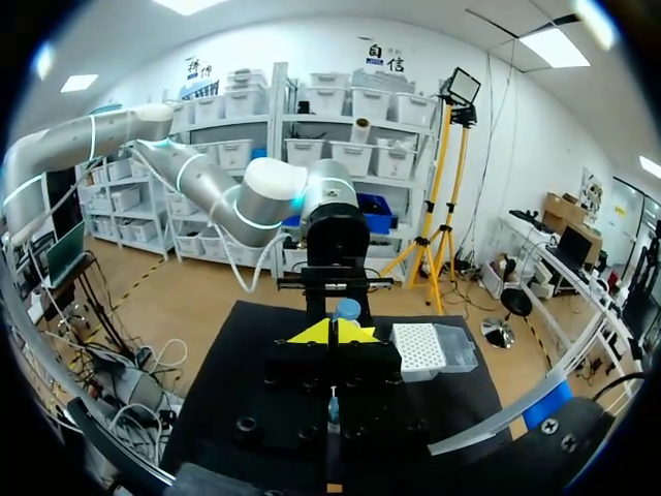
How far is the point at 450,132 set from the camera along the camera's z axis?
1.71 m

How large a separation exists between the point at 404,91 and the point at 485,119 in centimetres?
94.2

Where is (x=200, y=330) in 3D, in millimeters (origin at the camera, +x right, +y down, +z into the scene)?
(-963, 632, 1256)

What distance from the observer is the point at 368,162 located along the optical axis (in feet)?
4.59

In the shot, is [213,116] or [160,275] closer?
[213,116]

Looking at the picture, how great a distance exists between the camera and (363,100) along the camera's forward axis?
129.4cm

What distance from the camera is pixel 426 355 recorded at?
380 millimetres

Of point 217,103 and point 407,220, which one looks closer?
point 217,103

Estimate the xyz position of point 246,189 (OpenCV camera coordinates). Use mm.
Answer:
(-144, -85, 327)

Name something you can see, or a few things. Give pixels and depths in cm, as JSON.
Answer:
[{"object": "white tip box", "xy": [429, 348], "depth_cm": 39.7}]

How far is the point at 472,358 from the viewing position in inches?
15.15

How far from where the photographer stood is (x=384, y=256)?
1.92 m

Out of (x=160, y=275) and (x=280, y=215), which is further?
(x=160, y=275)

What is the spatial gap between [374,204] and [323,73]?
120.9cm

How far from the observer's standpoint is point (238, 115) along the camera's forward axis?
1397 millimetres

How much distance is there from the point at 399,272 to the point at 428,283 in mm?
364

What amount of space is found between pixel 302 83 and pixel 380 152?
1088 mm

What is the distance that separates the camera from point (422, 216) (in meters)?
1.58
